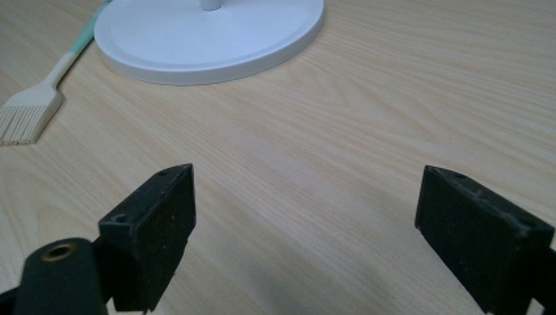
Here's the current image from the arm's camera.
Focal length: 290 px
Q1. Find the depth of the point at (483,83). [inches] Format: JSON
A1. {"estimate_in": 7.7}

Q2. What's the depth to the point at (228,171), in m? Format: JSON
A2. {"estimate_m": 0.160}

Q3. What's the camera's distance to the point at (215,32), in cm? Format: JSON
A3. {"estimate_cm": 23.7}

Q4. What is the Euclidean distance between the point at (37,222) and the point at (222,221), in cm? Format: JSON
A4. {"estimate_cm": 9.6}

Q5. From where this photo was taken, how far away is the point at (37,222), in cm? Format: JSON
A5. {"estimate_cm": 14.5}

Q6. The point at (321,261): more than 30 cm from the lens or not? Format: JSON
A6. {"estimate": false}

